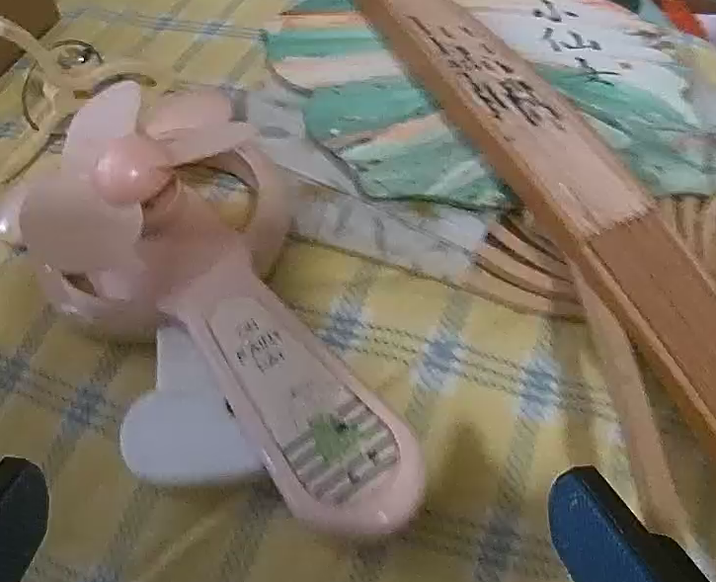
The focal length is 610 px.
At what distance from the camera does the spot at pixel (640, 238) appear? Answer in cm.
approximately 16.2 centimeters

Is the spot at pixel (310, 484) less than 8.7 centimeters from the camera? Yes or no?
no

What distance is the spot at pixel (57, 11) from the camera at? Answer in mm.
approximately 280 millimeters

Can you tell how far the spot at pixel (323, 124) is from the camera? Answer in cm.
approximately 21.4 centimeters

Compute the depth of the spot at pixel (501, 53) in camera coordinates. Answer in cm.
approximately 21.4 centimeters

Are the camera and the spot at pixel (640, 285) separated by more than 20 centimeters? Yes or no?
no

